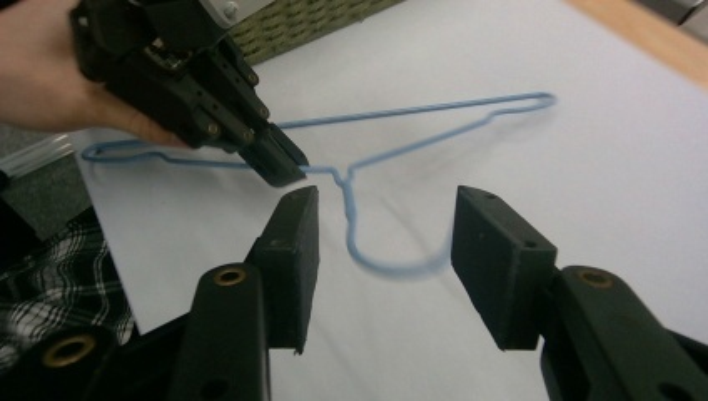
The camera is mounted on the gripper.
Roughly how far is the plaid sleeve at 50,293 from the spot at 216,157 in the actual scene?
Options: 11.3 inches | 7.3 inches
7.3 inches

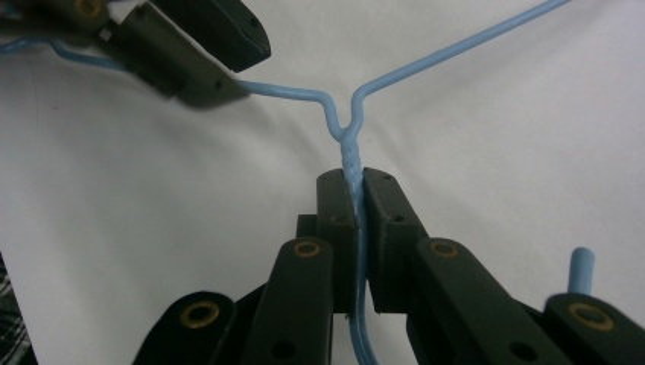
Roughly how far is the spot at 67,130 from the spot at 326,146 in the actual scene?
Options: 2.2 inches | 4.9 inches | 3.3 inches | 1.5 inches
4.9 inches

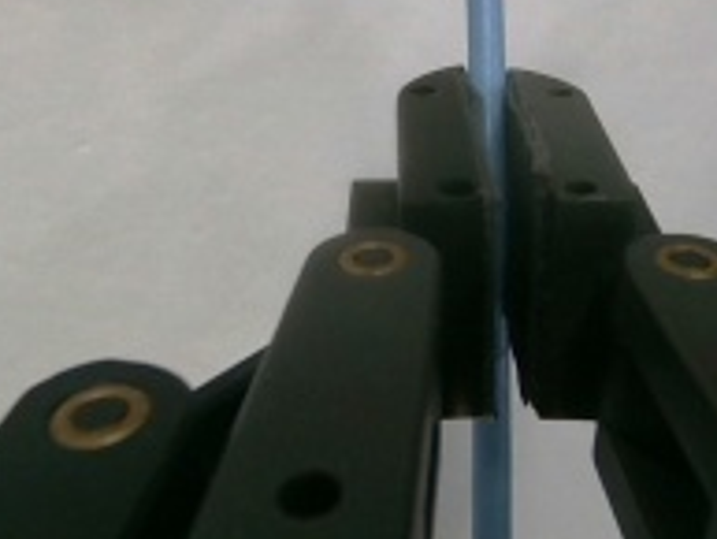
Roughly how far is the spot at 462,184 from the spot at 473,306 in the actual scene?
0.4 inches.

